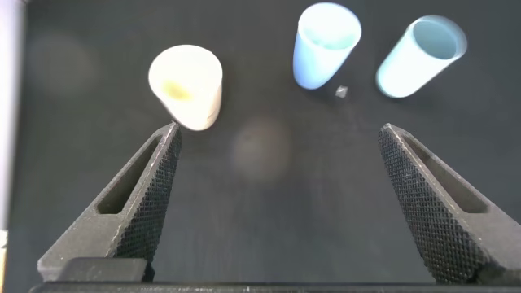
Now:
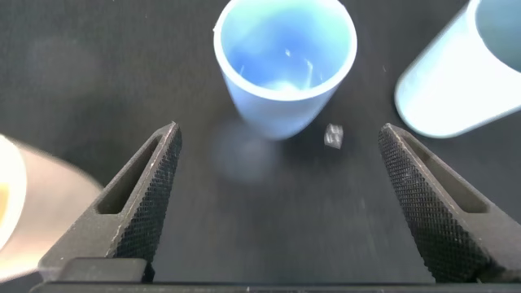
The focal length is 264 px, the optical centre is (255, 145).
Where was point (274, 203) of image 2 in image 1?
[307, 122]
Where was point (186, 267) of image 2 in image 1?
[257, 147]
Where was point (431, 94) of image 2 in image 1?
[394, 71]
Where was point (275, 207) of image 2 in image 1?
[307, 124]
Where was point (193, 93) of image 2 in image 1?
[264, 60]
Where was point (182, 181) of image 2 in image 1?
[256, 105]
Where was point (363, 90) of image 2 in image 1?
[360, 71]
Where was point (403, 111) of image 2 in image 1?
[381, 83]
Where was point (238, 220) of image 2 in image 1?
[287, 128]
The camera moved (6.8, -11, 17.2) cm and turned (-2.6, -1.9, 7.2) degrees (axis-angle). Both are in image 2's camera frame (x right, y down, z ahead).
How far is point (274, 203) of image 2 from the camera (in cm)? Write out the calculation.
Match in image 1: (307, 122)
Lens distortion: small
Without the rotation = (307, 122) rotated by (2.6, 1.9, -7.2) degrees = (312, 103)
Disparity in y = 103 - 203 = -100 px
Pixels from centre = 103 - 145 = -42 px
Depth = (focal length * move down - pixels from centre * move ahead) / disparity = (264 * (-11) - (-42) * 17.2) / (-100) = (-2904 - (-722.4)) / (-100) = -2181.6 / (-100) = 21.8 cm
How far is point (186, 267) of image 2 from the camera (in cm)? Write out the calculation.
Match in image 1: (257, 147)
Lens distortion: small
Without the rotation = (257, 147) rotated by (2.6, 1.9, -7.2) degrees = (265, 134)
Disparity in y = 134 - 267 = -133 px
Pixels from centre = 134 - 145 = -11 px
Depth = (focal length * move down - pixels from centre * move ahead) / disparity = (264 * (-11) - (-11) * 17.2) / (-133) = (-2904 - (-189.2)) / (-133) = -2714.8 / (-133) = 20.4 cm
